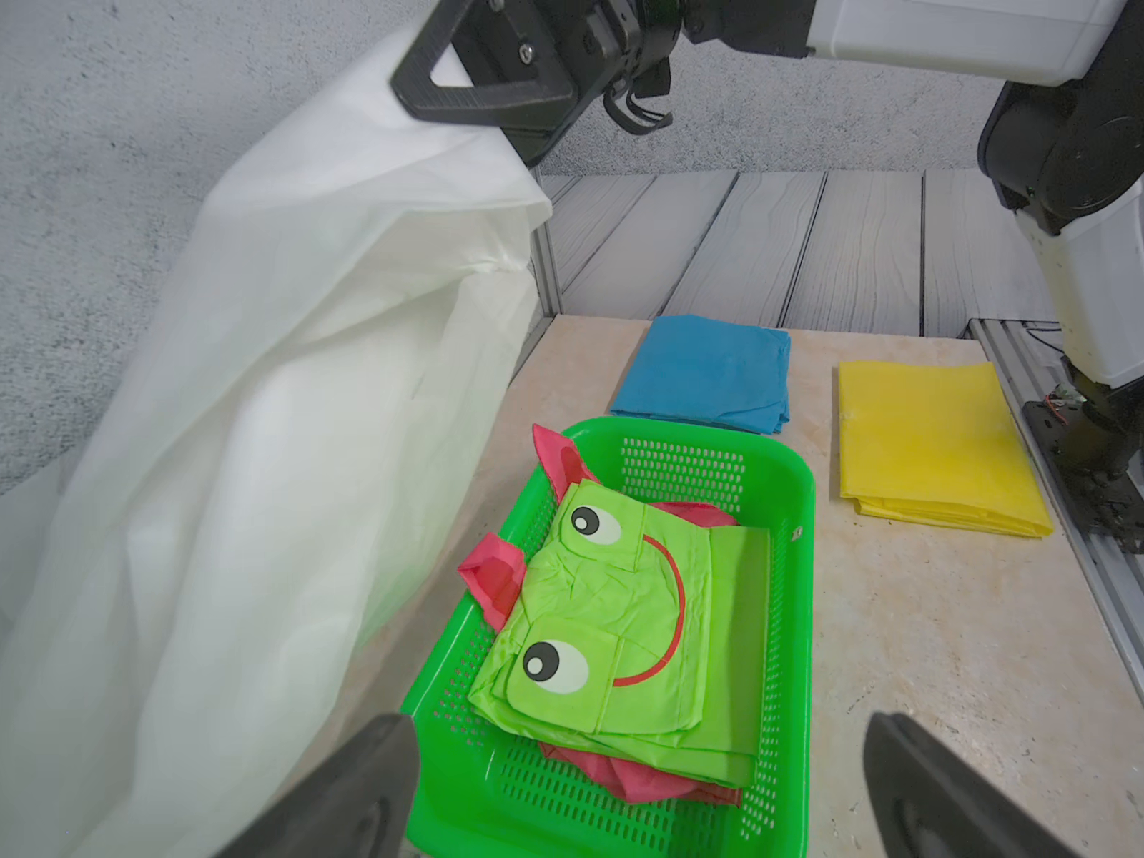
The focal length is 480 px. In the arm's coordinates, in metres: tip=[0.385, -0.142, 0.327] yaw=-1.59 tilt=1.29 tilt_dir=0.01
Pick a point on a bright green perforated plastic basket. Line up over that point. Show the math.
Bright green perforated plastic basket: at (792, 476)
Where the gripper would land: below the image
Offset right in the image ≈ 0.131 m
Offset up in the image ≈ 0.274 m
Image right, in the arm's axes = (cos(yaw), sin(yaw)) = (cos(-1.59), sin(-1.59)) = (-0.019, -1.000)
Image up, in the arm's axes = (-sin(yaw), cos(yaw)) = (1.000, -0.019)
Move = offset right × image right + offset up × image up = 0.131 × (-0.019, -1.000) + 0.274 × (1.000, -0.019) = (0.272, -0.136) m
Goal = tip + move = (0.385, -0.142) + (0.272, -0.136) = (0.657, -0.278) m
Length of the move = √(0.272² + (-0.136)²) = 0.304 m
Lined up already (within 0.02 m)? 0.304 ≥ 0.02, so no
